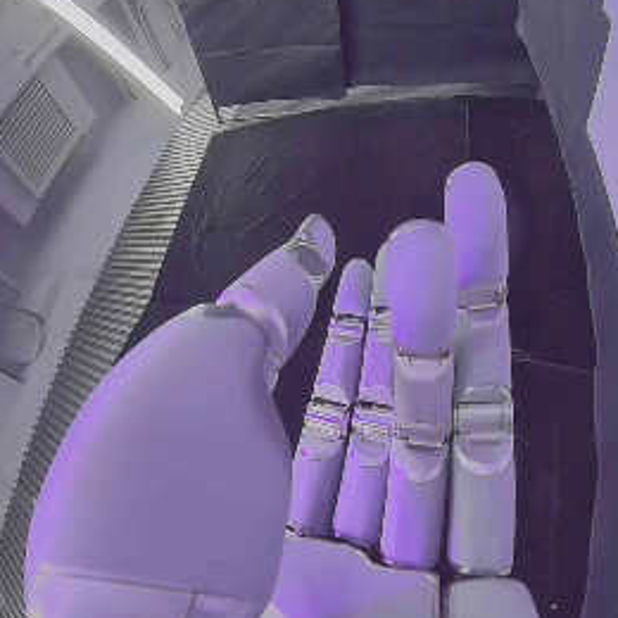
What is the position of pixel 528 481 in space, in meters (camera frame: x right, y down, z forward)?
(0.504, 0.292, 0.596)

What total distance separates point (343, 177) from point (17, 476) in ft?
5.24

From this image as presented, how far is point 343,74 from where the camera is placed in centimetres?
117.4

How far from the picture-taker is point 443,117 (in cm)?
105.6

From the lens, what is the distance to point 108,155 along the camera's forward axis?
1.71 metres

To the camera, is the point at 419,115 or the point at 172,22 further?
the point at 172,22

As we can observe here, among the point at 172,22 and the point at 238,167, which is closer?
the point at 238,167

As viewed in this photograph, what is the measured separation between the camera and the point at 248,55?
3.845 feet

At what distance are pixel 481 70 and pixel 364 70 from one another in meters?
0.44

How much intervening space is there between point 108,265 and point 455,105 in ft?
5.01

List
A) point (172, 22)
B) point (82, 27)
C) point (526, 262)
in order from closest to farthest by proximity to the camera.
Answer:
point (526, 262) < point (82, 27) < point (172, 22)

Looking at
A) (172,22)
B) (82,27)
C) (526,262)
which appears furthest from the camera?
(172,22)

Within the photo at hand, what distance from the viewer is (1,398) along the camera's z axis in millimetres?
1027

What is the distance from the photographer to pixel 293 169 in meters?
1.14

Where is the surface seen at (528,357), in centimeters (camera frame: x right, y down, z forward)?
(54.3, 8.2, 69.7)

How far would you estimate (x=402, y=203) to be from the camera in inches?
37.14

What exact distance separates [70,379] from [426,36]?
1.72m

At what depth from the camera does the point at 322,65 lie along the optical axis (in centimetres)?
115.9

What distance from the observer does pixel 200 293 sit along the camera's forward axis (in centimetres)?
101.0

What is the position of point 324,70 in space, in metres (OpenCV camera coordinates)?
(0.077, -0.760, 1.171)

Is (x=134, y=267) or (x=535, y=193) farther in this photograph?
(x=134, y=267)

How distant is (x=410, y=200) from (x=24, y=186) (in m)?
1.95

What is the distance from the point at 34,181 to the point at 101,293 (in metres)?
0.87
